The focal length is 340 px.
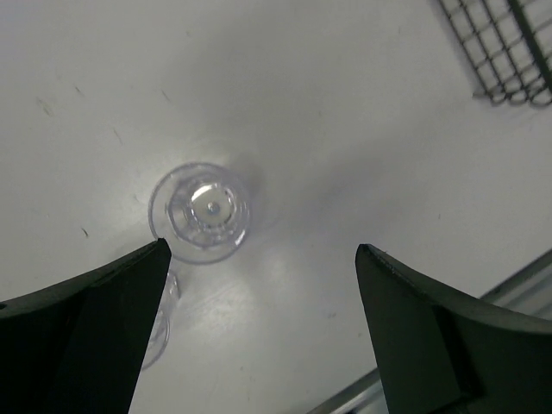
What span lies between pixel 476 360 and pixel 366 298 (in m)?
0.075

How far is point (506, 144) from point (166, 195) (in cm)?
38.7

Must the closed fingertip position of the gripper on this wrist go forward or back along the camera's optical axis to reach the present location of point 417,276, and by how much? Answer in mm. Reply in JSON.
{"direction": "back", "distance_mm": 45}

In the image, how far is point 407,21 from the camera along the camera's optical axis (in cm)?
36.4

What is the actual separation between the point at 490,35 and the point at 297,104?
0.753 feet

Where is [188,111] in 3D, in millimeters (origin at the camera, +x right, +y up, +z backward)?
(-90, 102, -353)

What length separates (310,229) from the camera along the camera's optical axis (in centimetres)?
37.4

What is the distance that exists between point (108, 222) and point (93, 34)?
19.2 centimetres

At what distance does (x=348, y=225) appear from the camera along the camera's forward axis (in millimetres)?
377

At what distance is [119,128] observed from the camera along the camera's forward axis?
13.75 inches

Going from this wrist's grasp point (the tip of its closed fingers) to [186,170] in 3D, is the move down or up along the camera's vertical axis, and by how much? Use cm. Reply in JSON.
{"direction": "up", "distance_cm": 5.9}

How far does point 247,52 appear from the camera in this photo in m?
0.353

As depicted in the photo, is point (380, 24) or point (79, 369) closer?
point (79, 369)

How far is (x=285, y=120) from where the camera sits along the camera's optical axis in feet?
1.188

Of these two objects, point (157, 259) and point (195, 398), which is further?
point (195, 398)

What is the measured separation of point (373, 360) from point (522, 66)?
375 mm

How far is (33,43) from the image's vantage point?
0.336m

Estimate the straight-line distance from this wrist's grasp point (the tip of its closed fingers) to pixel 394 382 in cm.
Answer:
7.2

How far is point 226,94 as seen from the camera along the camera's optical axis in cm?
35.5

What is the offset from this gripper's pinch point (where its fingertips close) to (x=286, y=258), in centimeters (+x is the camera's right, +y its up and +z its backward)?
(1.9, -3.7, -22.5)

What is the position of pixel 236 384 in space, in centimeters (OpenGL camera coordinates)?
(-4.3, -19.9, -38.1)

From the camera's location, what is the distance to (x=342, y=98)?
36.5cm

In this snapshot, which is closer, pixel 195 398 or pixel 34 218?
pixel 34 218

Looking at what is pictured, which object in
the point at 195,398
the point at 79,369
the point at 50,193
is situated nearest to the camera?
the point at 79,369

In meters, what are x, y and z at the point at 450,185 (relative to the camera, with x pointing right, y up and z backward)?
(0.200, 0.028, -0.382)

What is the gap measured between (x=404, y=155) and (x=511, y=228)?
0.520ft

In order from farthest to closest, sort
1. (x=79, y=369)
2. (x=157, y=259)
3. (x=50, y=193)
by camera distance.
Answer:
(x=50, y=193), (x=157, y=259), (x=79, y=369)
